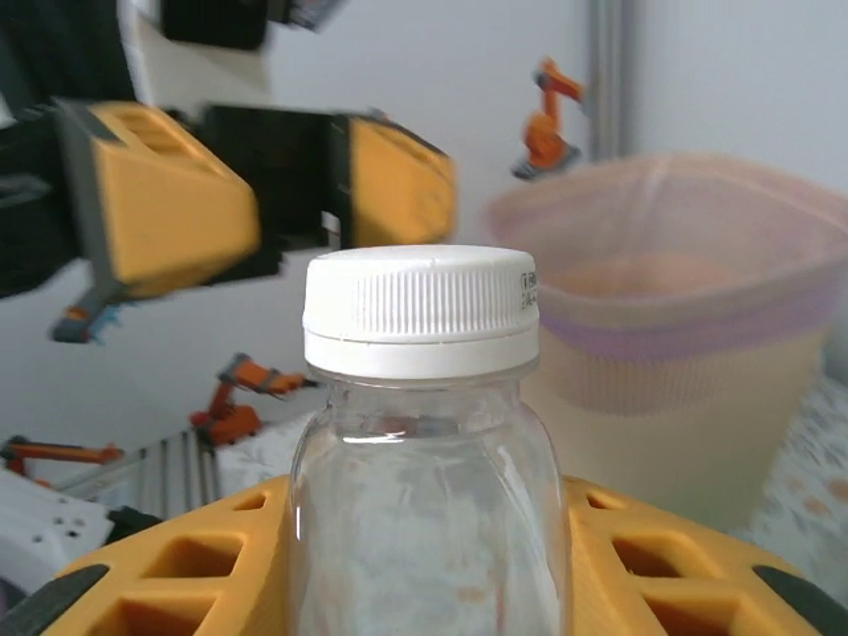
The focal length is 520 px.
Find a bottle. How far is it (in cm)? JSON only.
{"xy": [428, 524], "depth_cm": 7.1}
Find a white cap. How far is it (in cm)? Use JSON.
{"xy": [404, 312], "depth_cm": 7.3}
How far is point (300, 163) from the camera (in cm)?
21.8
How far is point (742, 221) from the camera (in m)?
0.471
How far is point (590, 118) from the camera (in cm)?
81.5
